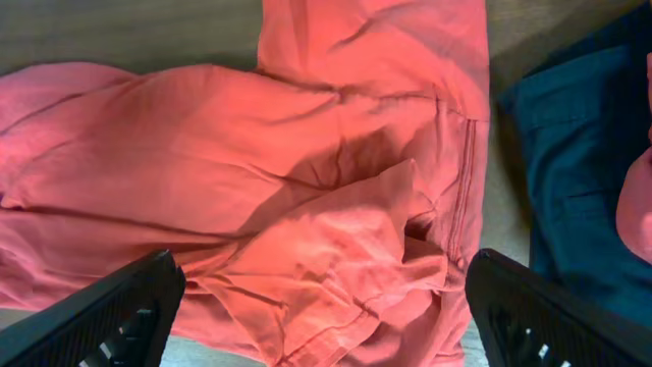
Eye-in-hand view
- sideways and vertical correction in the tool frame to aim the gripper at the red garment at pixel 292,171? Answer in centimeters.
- The in-plane displacement from the gripper axis to the red garment at pixel 292,171 amounts to 2.9 cm to the left and 4.8 cm down.
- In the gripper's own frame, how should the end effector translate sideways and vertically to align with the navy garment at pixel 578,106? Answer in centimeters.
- Go 17.0 cm to the right and 2.6 cm up.
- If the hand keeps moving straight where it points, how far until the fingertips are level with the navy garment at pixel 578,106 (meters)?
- The navy garment at pixel 578,106 is 0.151 m ahead.
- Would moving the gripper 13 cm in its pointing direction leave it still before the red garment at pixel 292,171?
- Yes.
